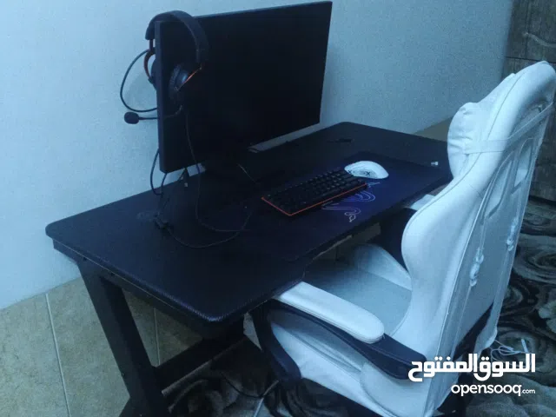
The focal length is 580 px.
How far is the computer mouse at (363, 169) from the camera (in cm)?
165.7
